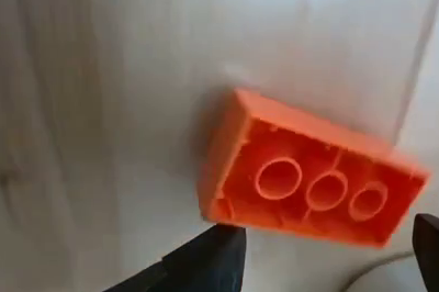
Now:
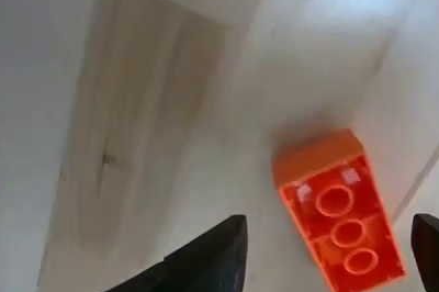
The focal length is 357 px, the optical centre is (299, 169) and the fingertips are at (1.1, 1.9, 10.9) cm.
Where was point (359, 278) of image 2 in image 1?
[379, 217]
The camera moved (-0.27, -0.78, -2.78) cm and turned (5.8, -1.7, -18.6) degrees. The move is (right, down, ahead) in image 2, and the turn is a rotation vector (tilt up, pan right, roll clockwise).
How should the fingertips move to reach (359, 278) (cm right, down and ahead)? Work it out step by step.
In image 1: (379, 217)
Lens distortion: small
Corrected for the turn = (379, 217) rotated by (-5.8, 1.7, 18.6) degrees = (366, 280)
Shift in x = 366 - 359 = 7 px, too small to triangulate
Estimated depth: about 13.7 cm
Right of the camera = (x - centre x) * depth / focal length = (359 - 299) * 13.7 / 357 = 2.3 cm
Down from the camera = (y - centre y) * depth / focal length = (278 - 169) * 13.7 / 357 = 4.2 cm
Offset = (right, down, depth) - fingertips = (2.3, 4.2, 13.7) - (1.1, 1.9, 10.9) = (1.2, 2.3, 2.8) cm
Between the fingers? no
